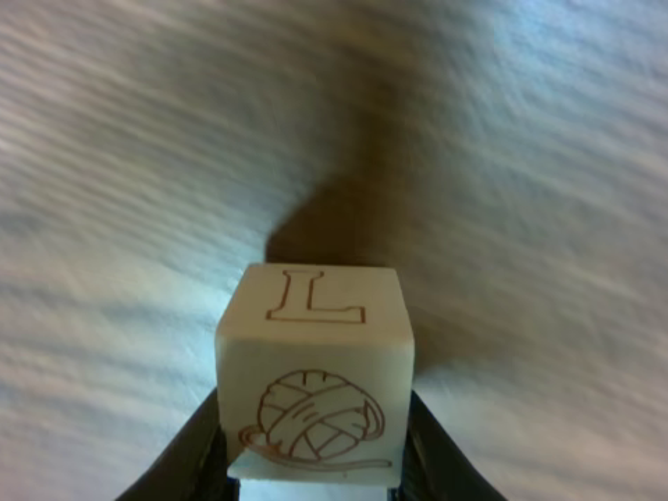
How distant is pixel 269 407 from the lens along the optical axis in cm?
7.4

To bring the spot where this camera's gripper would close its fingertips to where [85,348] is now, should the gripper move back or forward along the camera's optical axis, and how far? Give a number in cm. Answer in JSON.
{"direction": "forward", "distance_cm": 2.1}

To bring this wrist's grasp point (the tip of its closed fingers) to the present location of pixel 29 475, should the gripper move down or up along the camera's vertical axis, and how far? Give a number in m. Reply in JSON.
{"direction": "down", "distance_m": 0.037}

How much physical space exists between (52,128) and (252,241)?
5.0cm

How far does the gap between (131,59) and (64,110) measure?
20 millimetres

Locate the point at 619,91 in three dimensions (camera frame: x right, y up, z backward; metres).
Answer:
(0.049, 0.027, -0.080)

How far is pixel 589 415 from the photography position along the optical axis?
4.06 inches

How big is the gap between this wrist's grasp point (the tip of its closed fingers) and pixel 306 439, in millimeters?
20

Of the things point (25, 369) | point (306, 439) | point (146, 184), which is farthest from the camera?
point (25, 369)

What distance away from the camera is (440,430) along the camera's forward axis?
0.074m

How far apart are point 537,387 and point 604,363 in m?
0.014

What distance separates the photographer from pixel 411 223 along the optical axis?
0.093 m

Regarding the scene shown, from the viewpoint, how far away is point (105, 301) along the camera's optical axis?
10.9cm

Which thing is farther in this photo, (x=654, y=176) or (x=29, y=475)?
(x=29, y=475)

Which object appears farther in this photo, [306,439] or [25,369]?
[25,369]

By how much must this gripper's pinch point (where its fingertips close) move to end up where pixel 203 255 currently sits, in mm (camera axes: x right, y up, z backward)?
(-25, 33, -6)

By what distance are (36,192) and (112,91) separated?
0.032 m

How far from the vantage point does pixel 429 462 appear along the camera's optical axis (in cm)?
6.5

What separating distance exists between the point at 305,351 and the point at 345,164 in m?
0.039

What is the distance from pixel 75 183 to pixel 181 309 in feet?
0.123

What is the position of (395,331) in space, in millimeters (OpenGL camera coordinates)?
(10, -13, -73)

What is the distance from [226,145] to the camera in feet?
0.300

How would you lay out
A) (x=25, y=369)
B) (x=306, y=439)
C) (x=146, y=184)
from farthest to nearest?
(x=25, y=369)
(x=146, y=184)
(x=306, y=439)

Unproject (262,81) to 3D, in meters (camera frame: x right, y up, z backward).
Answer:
(-0.014, 0.033, -0.086)

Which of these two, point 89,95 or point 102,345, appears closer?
point 89,95

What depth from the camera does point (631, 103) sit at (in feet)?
0.263

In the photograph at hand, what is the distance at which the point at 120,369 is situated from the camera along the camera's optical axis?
0.382 ft
